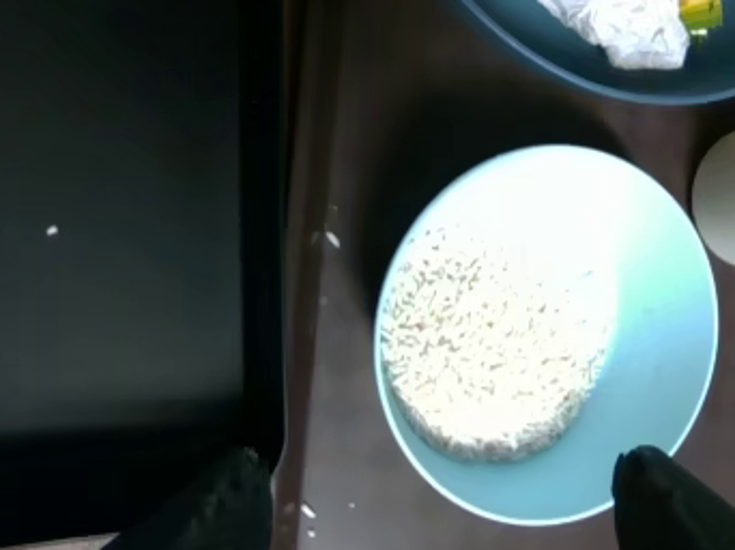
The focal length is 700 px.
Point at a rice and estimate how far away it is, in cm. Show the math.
Position in the image: (491, 334)
Edge pixels: (450, 454), (522, 249)
Apparent span = √((522 − 450)² + (454 − 249)²) = 217 px
True span ≈ 7.5 cm
Depth = focal length × true span / apparent span = 700 × 7.5 / 217 = 24.2 cm
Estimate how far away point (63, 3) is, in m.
0.213
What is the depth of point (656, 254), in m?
0.245
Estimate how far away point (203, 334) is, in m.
0.230
